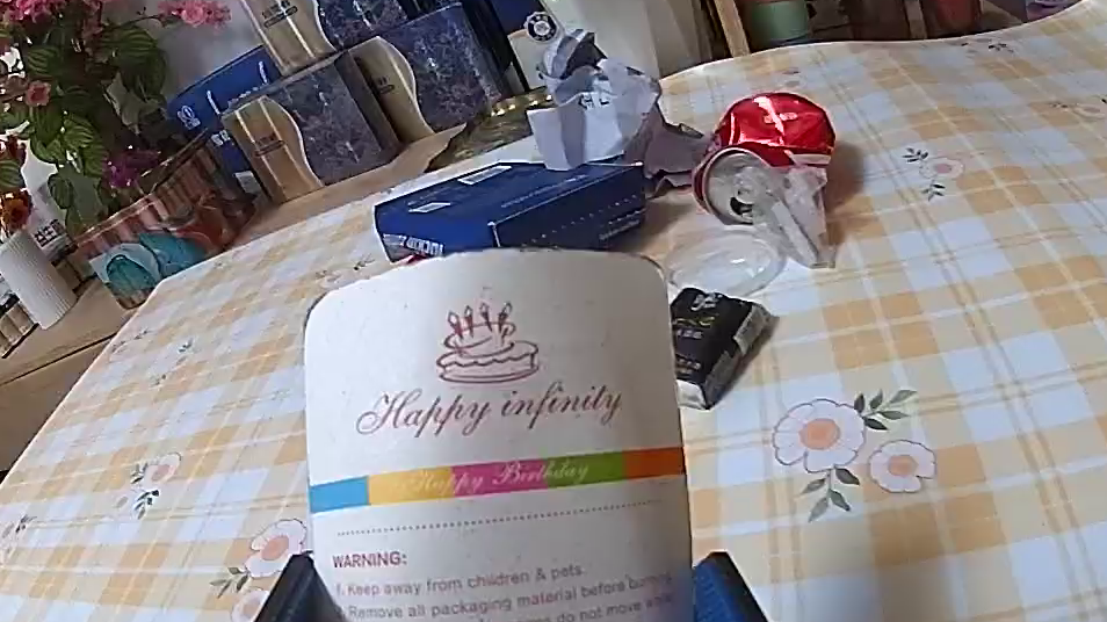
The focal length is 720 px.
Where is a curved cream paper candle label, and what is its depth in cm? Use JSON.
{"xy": [500, 532], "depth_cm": 10.4}
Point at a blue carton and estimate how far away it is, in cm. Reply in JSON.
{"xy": [512, 212], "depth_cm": 38.0}
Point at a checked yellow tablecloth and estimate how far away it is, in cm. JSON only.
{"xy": [1092, 346], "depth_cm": 23.4}
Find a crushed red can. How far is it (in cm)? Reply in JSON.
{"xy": [767, 149], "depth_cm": 36.6}
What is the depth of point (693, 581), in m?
0.115
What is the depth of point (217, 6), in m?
0.875
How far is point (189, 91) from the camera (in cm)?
103.6
